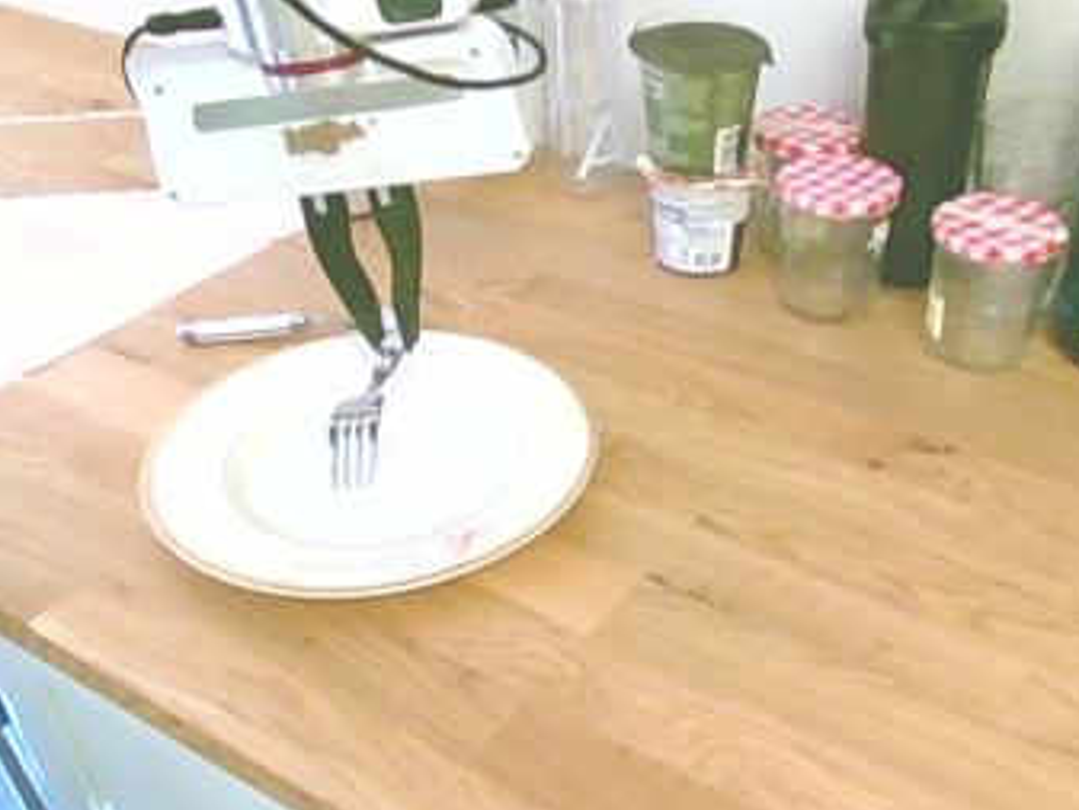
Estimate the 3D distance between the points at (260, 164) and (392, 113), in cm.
7.7
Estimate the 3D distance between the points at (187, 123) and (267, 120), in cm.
4.2
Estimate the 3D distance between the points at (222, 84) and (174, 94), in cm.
2.6
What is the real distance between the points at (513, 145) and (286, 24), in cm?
12.1
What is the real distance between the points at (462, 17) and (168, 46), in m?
0.160
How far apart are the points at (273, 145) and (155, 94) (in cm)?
6.2
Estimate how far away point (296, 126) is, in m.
0.642
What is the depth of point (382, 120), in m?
0.638
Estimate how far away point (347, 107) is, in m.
0.638
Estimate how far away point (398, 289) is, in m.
0.696
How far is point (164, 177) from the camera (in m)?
0.661
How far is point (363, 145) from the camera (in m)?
0.645
